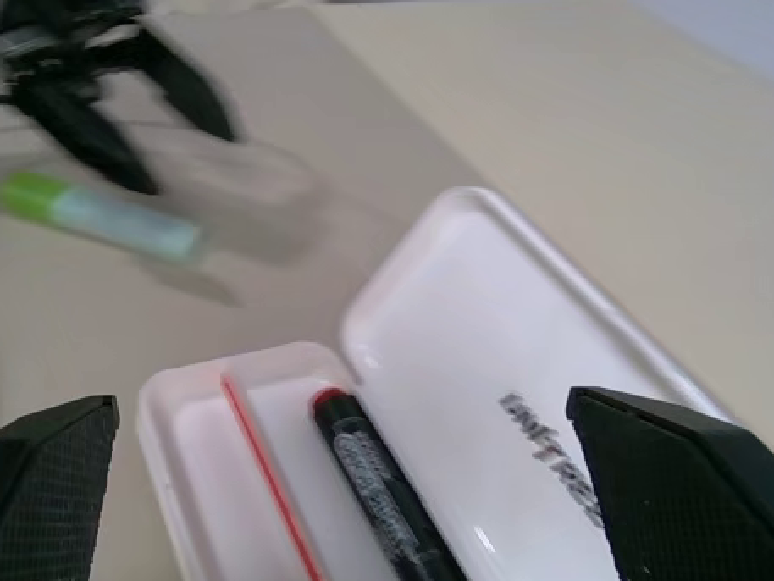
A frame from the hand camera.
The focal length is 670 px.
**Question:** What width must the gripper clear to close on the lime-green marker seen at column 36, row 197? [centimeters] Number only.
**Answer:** 2.1

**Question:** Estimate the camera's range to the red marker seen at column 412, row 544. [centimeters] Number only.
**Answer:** 22.1

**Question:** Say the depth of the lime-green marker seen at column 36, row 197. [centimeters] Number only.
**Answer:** 33.1

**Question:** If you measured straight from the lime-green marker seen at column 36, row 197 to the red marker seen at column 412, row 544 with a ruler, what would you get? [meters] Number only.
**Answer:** 0.245

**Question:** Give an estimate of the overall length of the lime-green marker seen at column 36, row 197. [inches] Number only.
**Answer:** 4.0

